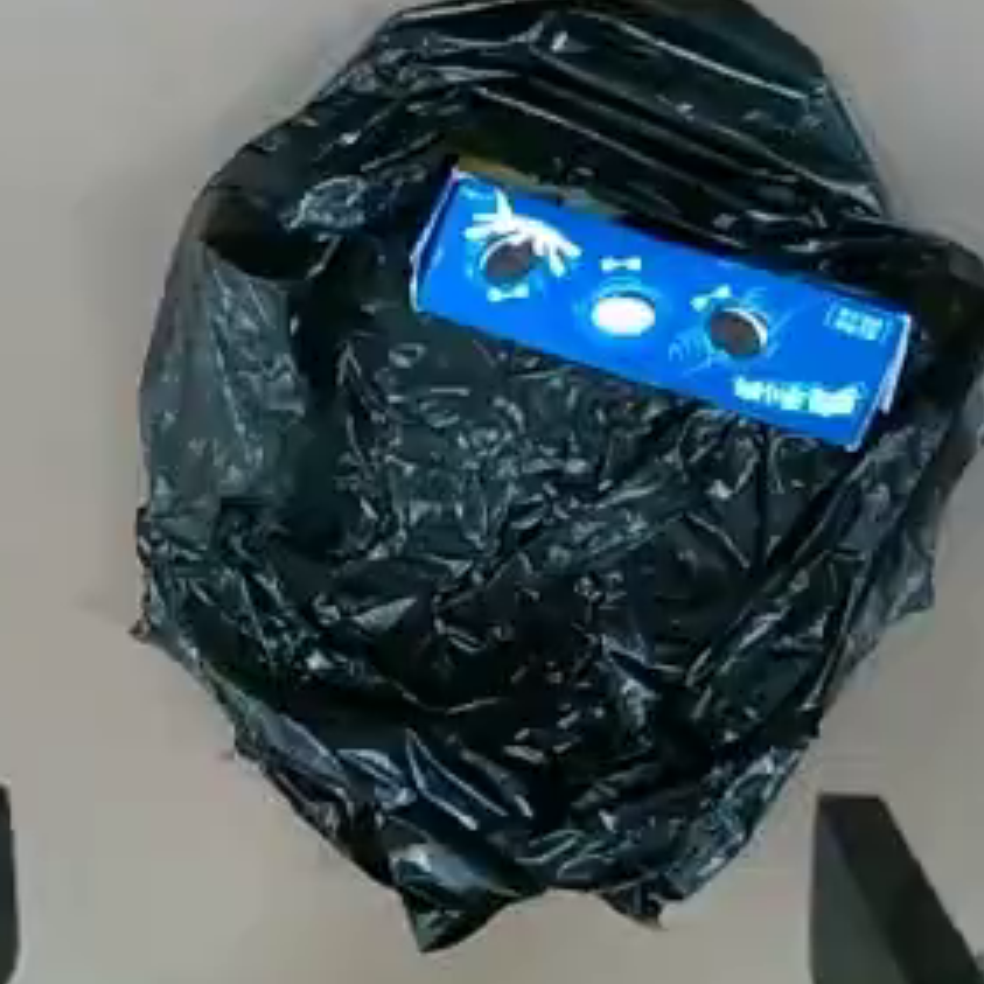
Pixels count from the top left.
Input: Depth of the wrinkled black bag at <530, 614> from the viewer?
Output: 0.583 meters.
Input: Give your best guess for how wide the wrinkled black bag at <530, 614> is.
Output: 0.336 meters.
